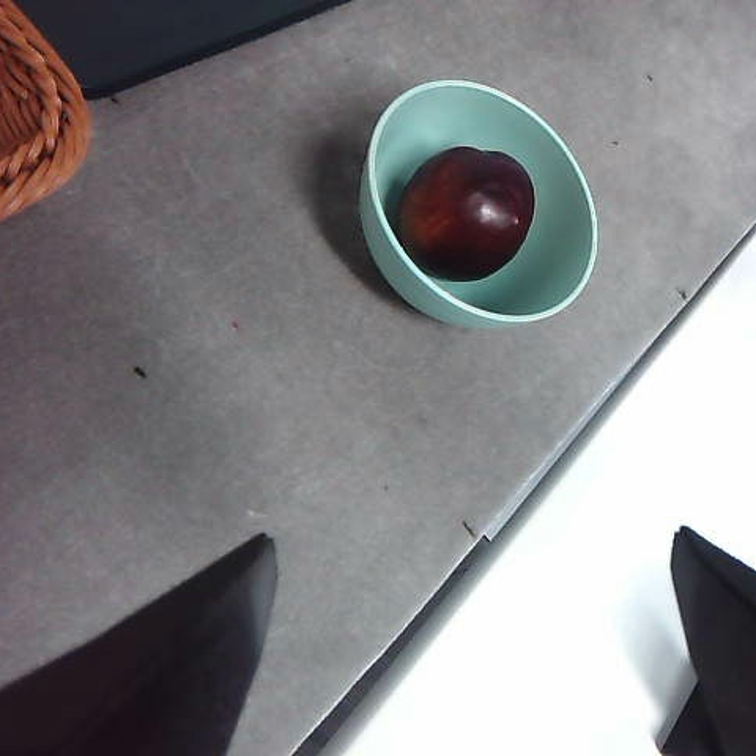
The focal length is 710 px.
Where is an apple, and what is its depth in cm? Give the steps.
Position in the image: (466, 211)
Edges: (454, 279), (476, 148)
Apparent size = sqrt((476 - 454)^2 + (279 - 148)^2) = 133 px
Actual size: about 6.0 cm
Depth = focal length * actual size / apparent size = 710 * 6.0 / 133 = 32.0 cm
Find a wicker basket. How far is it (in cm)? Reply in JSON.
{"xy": [25, 117], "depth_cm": 23.9}
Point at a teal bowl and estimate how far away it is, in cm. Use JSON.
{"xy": [438, 117], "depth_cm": 35.3}
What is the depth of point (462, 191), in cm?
31.8
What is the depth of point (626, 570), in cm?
37.8
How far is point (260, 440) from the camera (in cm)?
30.3
